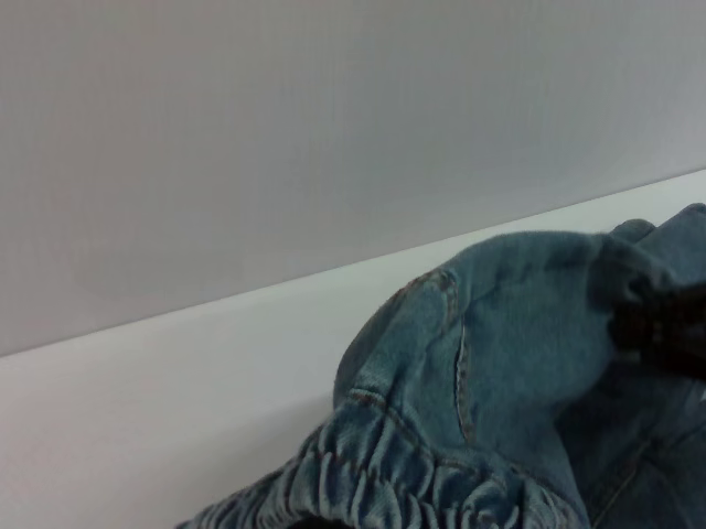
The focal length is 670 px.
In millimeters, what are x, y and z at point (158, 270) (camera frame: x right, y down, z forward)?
(-119, 2, 429)

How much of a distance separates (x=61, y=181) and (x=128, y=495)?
171 millimetres

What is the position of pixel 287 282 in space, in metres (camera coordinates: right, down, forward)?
(-0.042, 0.011, 0.486)

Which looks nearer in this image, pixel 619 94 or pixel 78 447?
pixel 78 447

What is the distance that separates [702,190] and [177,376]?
468mm

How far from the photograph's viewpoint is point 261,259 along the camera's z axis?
0.46 metres

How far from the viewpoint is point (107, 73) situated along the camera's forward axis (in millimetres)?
335

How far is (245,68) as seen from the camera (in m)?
0.36

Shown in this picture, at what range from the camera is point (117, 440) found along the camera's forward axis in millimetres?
383

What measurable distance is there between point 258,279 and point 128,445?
0.470ft

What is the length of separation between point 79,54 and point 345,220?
206 millimetres

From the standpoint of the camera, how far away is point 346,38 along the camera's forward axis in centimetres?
37.7

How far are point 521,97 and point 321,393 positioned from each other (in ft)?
0.80

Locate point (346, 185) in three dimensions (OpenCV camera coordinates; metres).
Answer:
(0.001, -0.055, 0.449)

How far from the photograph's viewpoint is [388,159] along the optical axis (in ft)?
1.48

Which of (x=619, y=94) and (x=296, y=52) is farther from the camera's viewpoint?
(x=619, y=94)

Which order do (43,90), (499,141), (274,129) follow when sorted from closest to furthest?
(43,90) → (274,129) → (499,141)

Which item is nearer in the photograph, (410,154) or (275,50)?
(275,50)

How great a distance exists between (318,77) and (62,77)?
0.445 ft

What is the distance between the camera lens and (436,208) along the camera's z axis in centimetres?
50.2

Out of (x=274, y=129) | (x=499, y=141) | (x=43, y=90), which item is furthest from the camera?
(x=499, y=141)

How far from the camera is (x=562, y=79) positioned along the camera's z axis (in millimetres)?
470

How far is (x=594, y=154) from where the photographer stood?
539 millimetres
